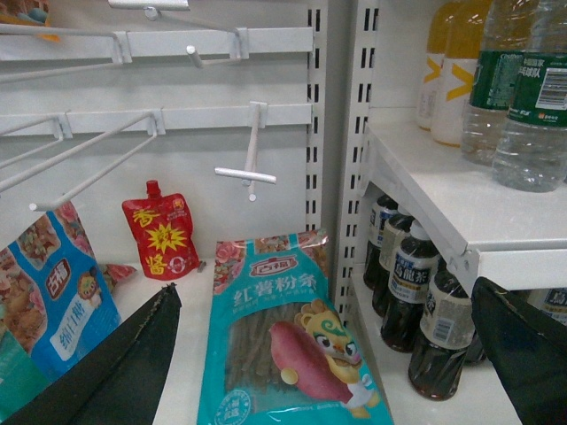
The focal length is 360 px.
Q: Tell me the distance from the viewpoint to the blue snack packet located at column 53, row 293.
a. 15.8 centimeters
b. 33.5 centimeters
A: b
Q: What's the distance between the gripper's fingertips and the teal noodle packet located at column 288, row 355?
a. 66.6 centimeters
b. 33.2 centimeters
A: b
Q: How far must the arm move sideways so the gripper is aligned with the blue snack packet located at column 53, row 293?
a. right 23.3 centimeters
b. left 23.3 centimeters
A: b
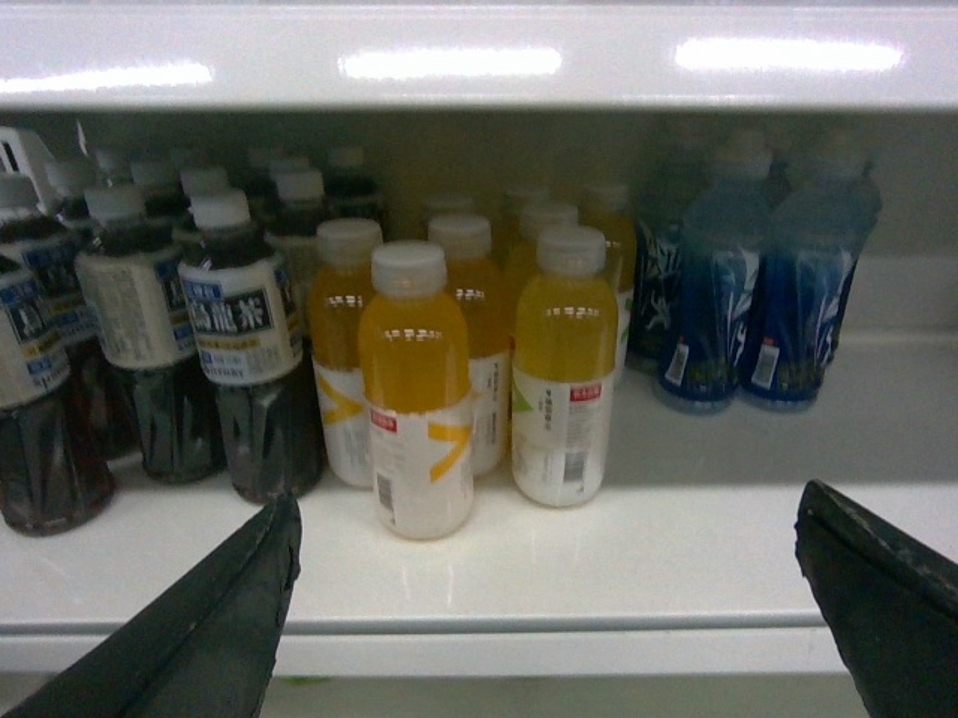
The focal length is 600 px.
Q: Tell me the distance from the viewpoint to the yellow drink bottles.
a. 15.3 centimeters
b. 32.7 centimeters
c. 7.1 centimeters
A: b
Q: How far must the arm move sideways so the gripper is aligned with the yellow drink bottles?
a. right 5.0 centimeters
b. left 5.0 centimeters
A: b
